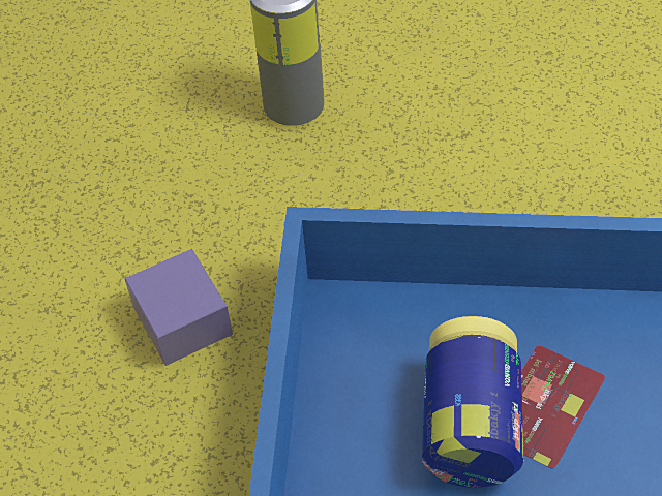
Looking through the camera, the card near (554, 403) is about 84 centimetres away.
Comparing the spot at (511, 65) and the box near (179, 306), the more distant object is the spot at (511, 65).
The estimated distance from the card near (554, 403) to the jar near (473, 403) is 10 centimetres.
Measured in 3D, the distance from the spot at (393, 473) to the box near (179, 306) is 20 centimetres.
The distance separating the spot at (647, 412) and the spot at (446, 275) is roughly 18 centimetres.
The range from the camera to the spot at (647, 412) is 83 centimetres.
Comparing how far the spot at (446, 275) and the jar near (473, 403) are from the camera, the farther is the spot at (446, 275).
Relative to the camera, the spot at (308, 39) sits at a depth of 94 centimetres.
